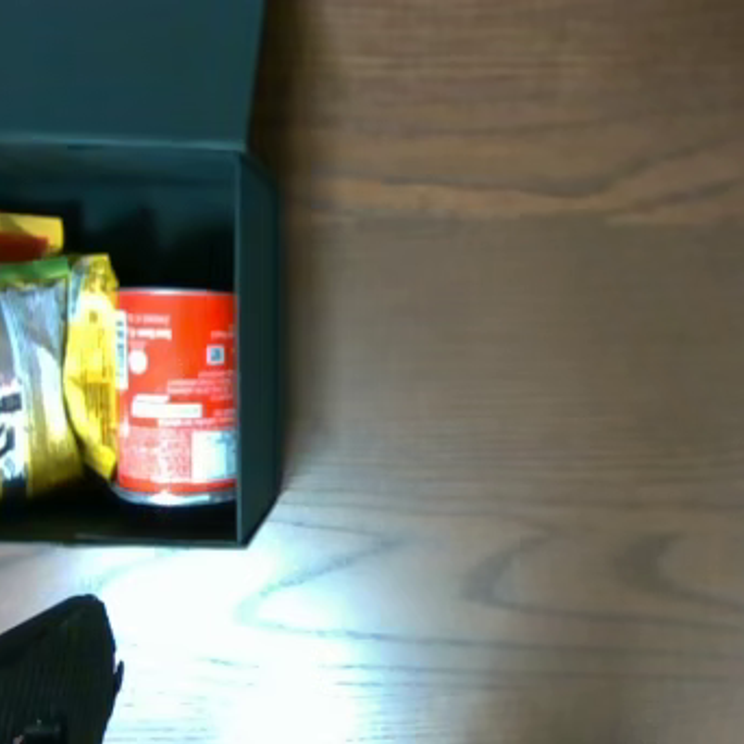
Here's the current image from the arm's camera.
What's the approach-axis offset to the box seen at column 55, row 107 from the fingertips? Use a full sentence.
=> The box lies ahead of the gripper tips, along the gripper axis, by 9.8 in.
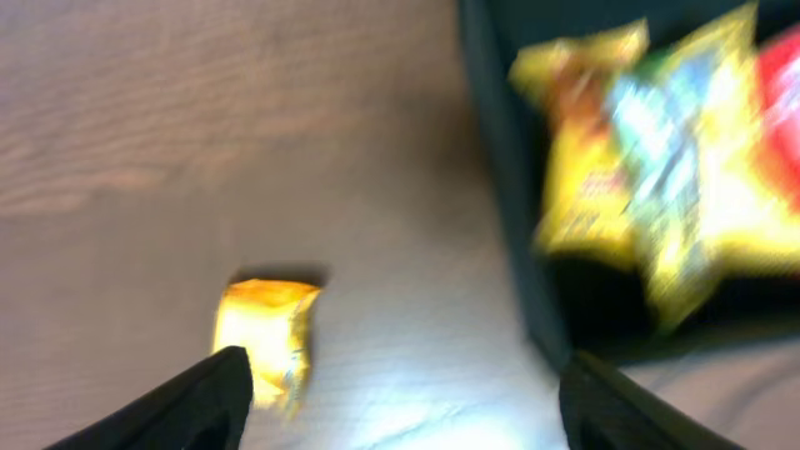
What's the approach-axis offset to the yellow packet seen at column 263, row 314 from the fingertips? Use a full sentence.
=> The yellow packet seen at column 263, row 314 lies ahead of the gripper tips, along the gripper axis, by 4.4 in.
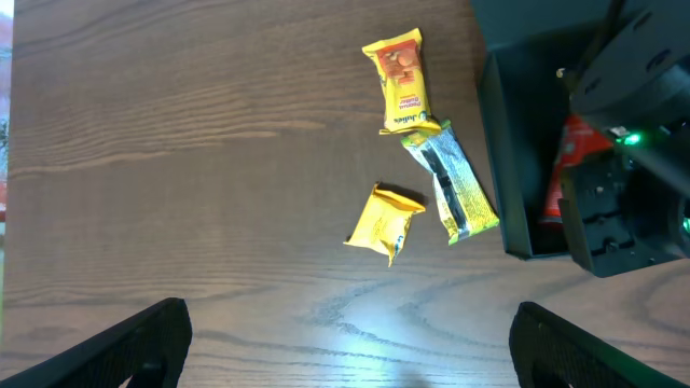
What's the approach-axis offset to the orange-yellow packet seen at column 394, row 53 from the fingertips? Use a full sentence.
=> The orange-yellow packet seen at column 394, row 53 lies ahead of the gripper tips, along the gripper axis, by 13.1 in.
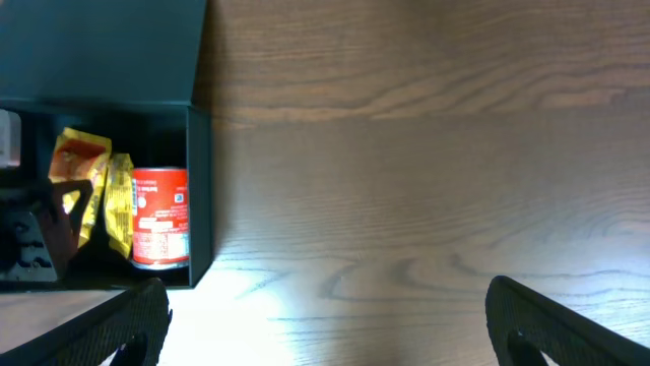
What's the approach-axis offset to the red can from the fingertips? Use a full sentence.
=> The red can lies ahead of the gripper tips, along the gripper axis, by 8.2 in.
